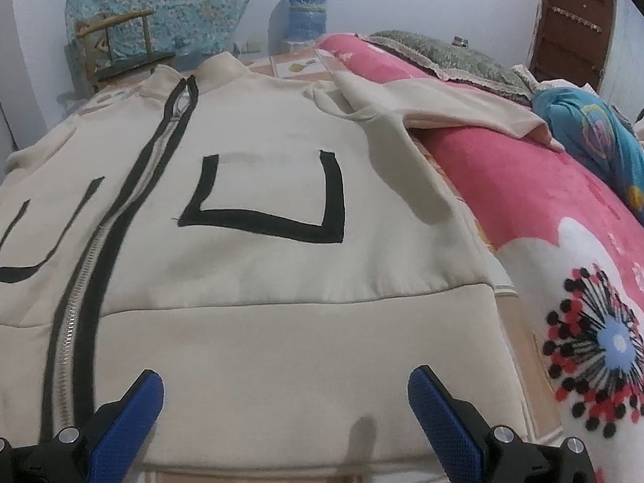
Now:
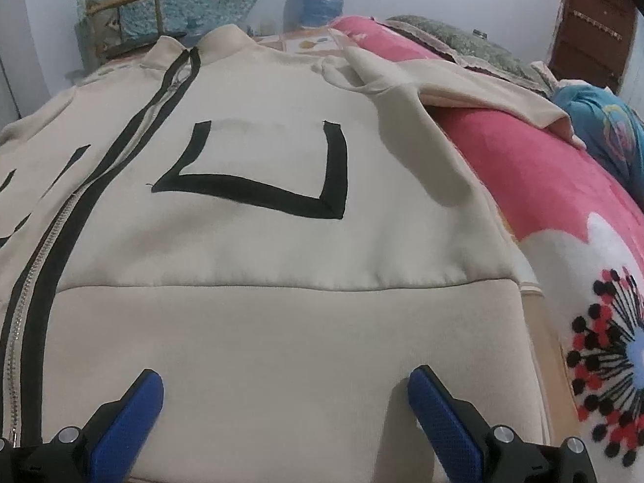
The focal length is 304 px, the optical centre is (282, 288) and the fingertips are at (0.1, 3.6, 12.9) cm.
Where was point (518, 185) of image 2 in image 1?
[495, 198]
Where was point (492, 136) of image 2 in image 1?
[472, 154]
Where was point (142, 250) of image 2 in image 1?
[176, 277]
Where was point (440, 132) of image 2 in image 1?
[422, 157]
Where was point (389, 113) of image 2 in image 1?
[377, 140]
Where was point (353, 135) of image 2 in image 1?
[347, 163]
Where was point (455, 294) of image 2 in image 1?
[440, 300]
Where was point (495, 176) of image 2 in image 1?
[474, 192]
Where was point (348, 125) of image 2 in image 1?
[342, 153]
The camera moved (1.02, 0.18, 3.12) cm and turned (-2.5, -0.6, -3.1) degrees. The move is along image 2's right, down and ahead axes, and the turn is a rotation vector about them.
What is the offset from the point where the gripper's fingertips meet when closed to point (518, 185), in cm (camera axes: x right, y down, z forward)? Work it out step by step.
Same point in image 1: (495, 198)
Lens distortion: too large to triangulate
Estimated depth ≈ 16.9 cm
Right of the camera ≈ 18.1 cm
Down from the camera ≈ -7.9 cm
Offset = (right, down, depth) − fingertips = (18.1, -7.9, 16.9) − (0.1, 3.6, 12.9) = (18.0, -11.5, 4.0) cm
Between the fingers? no
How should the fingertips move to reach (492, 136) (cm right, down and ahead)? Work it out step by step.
Same point in image 1: (472, 154)
Lens distortion: too large to triangulate
Estimated depth ≈ 19.7 cm
Right of the camera ≈ 18.8 cm
Down from the camera ≈ -13.6 cm
Offset = (right, down, depth) − fingertips = (18.8, -13.6, 19.7) − (0.1, 3.6, 12.9) = (18.7, -17.2, 6.8) cm
Between the fingers? no
